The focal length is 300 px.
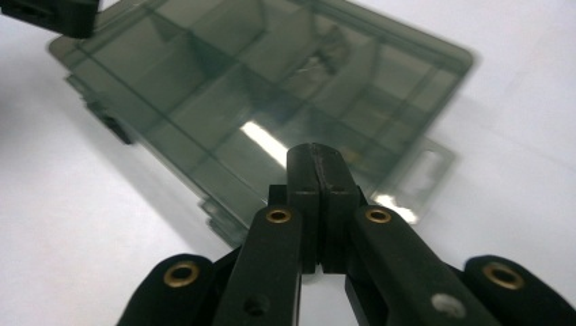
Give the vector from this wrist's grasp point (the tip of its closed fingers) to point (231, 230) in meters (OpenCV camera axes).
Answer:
(-0.032, 0.021, 0.008)

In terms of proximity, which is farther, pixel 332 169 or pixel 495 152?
pixel 495 152

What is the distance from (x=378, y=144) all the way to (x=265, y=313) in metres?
0.098

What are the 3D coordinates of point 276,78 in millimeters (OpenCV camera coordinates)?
(-6, -44, 154)

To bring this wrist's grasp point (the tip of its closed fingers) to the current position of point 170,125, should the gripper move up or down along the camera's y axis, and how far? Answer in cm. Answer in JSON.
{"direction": "up", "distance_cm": 2.4}

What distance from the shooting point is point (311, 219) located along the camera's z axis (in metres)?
0.081

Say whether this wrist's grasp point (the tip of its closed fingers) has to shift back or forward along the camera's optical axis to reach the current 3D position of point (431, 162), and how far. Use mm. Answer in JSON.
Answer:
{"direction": "forward", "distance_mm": 19}

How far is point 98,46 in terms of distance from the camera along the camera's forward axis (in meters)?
0.172

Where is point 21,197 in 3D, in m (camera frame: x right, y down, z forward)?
(-0.167, 0.022, 0.184)

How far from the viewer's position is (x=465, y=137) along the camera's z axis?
0.562 ft

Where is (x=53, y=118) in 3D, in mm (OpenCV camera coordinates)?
(-169, -32, 212)

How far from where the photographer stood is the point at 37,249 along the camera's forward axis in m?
0.167

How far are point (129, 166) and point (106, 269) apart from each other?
62 millimetres

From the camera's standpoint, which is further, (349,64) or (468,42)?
(468,42)

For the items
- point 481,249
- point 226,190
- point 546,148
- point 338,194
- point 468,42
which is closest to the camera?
point 338,194

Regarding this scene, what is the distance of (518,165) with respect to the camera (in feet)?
0.526

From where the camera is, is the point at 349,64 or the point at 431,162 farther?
the point at 349,64

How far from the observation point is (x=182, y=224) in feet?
0.539

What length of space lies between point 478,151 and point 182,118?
16.2 centimetres

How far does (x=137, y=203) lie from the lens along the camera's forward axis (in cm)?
17.4

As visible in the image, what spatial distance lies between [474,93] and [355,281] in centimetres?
16.7

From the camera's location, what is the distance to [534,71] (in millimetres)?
188

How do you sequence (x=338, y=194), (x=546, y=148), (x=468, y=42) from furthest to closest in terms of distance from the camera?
(x=468, y=42)
(x=546, y=148)
(x=338, y=194)

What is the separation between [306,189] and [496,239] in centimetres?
12.0

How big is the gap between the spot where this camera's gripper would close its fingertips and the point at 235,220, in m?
0.032

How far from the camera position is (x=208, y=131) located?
0.483 ft

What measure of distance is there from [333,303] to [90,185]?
0.160 meters
